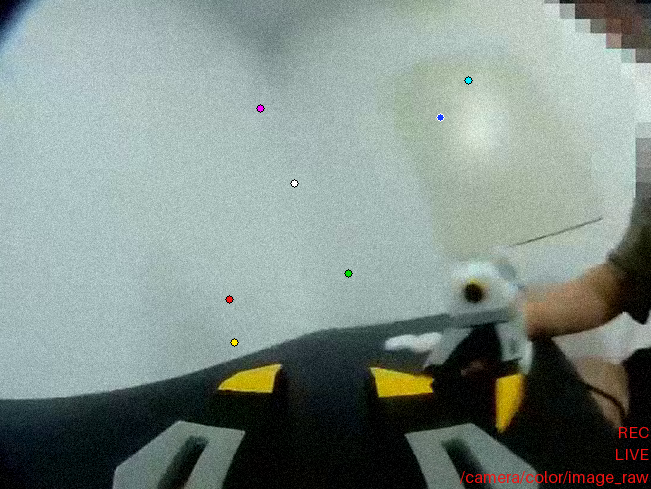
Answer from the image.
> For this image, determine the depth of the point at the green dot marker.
85.4 cm
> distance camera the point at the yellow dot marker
61.6 cm
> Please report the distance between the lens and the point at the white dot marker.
97.4 cm
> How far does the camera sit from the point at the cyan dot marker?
64.2 cm
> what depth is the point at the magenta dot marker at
91.4 cm
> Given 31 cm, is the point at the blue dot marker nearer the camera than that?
No
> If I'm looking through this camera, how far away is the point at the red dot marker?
64.1 cm
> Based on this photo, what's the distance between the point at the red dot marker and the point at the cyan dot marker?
105.8 cm
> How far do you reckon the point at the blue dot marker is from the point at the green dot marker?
62.4 cm
